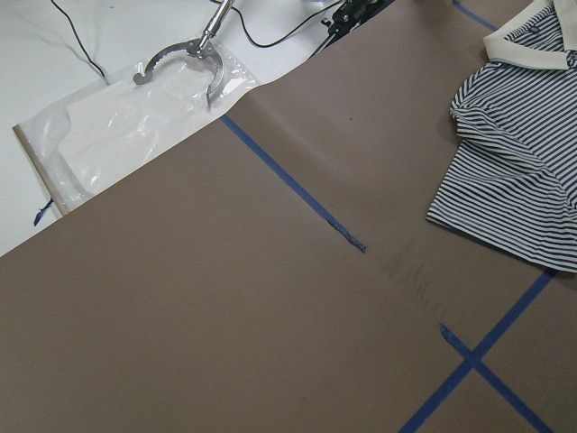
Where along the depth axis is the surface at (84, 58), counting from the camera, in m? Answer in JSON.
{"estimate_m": 0.753}

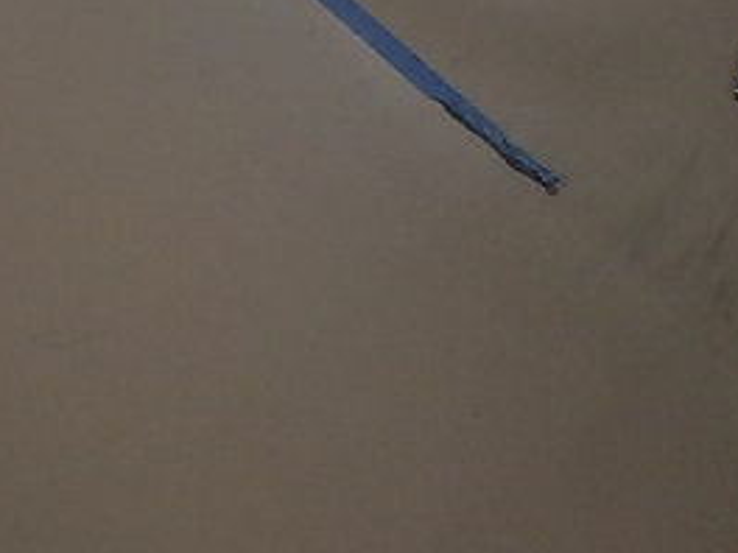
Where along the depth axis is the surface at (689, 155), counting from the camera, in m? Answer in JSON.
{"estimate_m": 0.489}

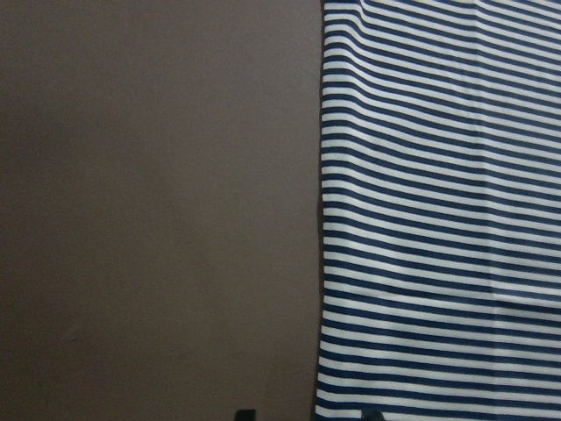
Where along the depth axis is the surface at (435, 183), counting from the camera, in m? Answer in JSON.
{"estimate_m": 0.195}

